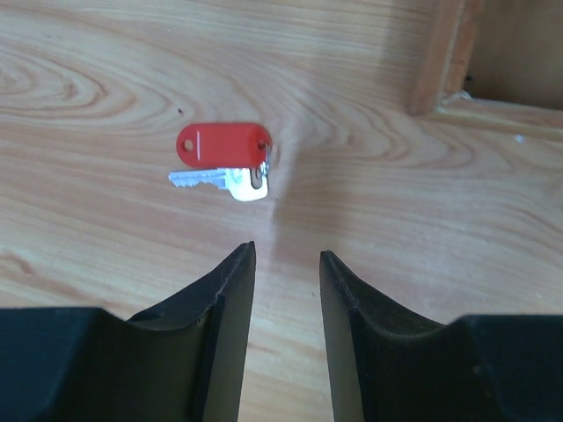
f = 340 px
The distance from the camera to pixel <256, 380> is 20.5 centimetres.
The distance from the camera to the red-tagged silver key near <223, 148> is 17.2 centimetres.
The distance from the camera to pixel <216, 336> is 7.4 centimetres.
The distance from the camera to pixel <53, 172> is 19.5 centimetres.
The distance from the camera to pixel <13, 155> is 19.6 centimetres.
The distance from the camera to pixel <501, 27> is 14.1 centimetres.
